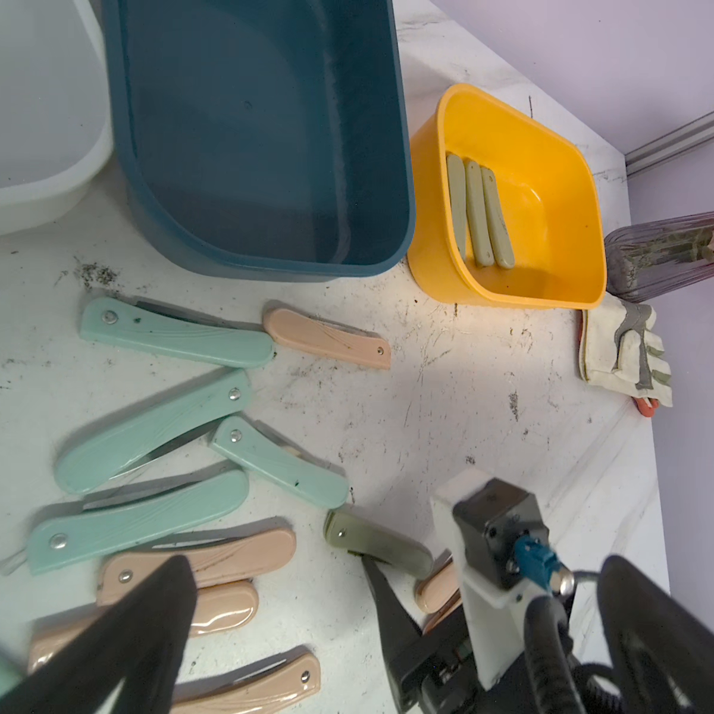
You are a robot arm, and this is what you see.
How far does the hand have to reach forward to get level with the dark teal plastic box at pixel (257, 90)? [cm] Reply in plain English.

Around 25.8 cm to go.

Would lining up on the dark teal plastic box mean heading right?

No

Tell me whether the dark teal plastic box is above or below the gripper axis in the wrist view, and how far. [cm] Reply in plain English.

11.4 cm up.

